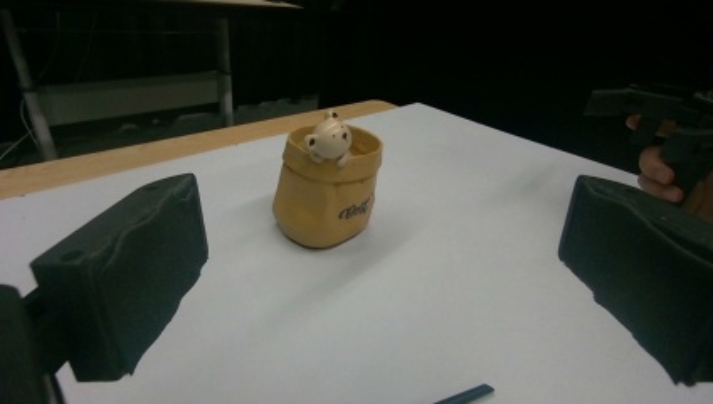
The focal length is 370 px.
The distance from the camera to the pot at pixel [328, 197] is 26.5 centimeters.
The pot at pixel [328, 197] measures 7.2 centimeters across.
